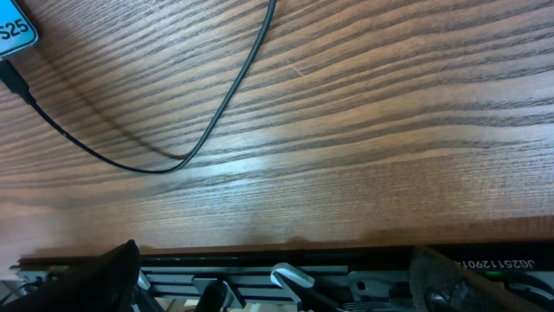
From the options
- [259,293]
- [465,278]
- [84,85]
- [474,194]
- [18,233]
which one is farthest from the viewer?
[18,233]

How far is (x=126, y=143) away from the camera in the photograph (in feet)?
0.83

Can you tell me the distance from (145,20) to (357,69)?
0.468ft

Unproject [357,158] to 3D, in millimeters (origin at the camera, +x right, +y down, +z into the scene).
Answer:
(58, 2, 198)

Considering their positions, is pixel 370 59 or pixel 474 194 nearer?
pixel 370 59

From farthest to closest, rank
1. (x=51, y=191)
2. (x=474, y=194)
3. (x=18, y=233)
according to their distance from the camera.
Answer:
(x=18, y=233) > (x=51, y=191) > (x=474, y=194)

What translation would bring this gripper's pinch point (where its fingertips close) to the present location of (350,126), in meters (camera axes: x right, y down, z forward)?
(0.051, -0.054, 0.092)

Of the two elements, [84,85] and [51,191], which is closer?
[84,85]

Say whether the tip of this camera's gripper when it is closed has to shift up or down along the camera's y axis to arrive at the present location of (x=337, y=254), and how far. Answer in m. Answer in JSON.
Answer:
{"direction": "down", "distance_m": 0.051}

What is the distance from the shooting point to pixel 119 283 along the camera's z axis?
84 millimetres

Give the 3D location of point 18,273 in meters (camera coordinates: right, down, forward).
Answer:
(-0.394, 0.182, 0.429)

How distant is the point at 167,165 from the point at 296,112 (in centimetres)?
13.3

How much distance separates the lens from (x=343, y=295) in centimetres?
25.0

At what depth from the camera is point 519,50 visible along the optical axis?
0.464 ft

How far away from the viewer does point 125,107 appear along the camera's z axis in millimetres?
231

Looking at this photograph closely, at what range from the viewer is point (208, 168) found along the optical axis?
24.1cm

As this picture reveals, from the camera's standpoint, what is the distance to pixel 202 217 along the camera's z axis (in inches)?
10.93

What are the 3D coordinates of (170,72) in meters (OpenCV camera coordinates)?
(-0.075, -0.060, 0.202)

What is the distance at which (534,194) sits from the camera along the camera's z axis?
6.99 inches

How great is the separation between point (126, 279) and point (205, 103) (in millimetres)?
143

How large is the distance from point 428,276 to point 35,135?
354 mm

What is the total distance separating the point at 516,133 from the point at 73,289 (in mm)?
216

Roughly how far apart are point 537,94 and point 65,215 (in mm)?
462

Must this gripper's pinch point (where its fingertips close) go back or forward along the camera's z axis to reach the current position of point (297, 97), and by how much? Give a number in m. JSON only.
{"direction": "forward", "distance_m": 0.092}

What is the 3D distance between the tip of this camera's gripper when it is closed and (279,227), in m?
0.16

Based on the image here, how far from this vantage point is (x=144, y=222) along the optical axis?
0.31m

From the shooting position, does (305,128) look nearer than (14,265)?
Yes
